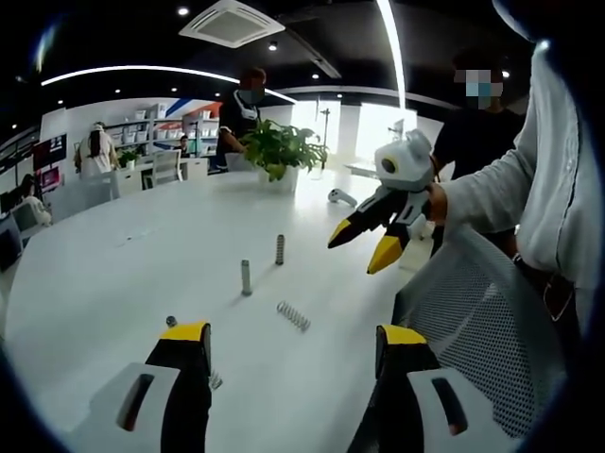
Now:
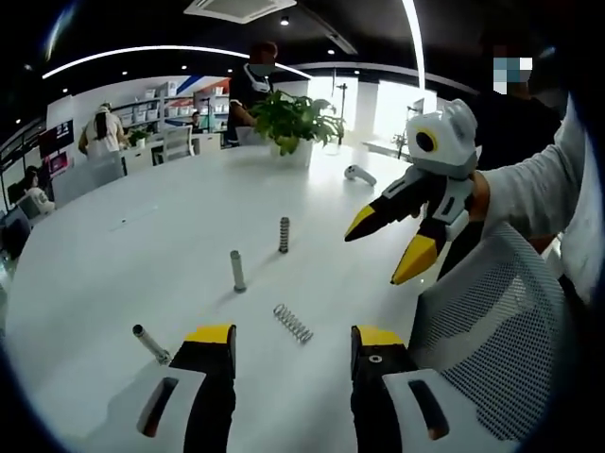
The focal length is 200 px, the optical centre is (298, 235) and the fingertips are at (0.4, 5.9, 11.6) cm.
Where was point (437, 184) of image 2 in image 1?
[401, 198]
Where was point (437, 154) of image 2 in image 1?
[398, 174]
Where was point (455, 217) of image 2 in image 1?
[413, 219]
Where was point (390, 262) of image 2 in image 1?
[367, 260]
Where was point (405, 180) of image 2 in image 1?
[375, 197]
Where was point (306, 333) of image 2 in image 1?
[305, 322]
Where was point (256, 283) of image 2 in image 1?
[259, 288]
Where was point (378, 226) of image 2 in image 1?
[355, 234]
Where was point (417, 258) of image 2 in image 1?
[385, 251]
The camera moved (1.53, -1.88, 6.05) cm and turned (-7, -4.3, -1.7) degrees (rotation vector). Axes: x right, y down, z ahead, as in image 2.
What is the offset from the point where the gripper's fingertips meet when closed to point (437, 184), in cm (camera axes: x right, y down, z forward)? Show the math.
Match in image 1: (401, 198)
Lens distortion: too large to triangulate
Estimated depth ≈ 17.9 cm
Right of the camera ≈ 15.4 cm
Down from the camera ≈ -5.7 cm
Offset = (right, down, depth) - fingertips = (15.4, -5.7, 17.9) - (0.4, 5.9, 11.6) = (15.0, -11.6, 6.3) cm
Between the fingers? no
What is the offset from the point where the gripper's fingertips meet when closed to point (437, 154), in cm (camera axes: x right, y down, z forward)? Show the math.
Match in image 1: (398, 174)
Lens distortion: too large to triangulate
Estimated depth ≈ 15.5 cm
Right of the camera ≈ 14.0 cm
Down from the camera ≈ -8.2 cm
Offset = (right, down, depth) - fingertips = (14.0, -8.2, 15.5) - (0.4, 5.9, 11.6) = (13.6, -14.1, 3.9) cm
Between the fingers? no
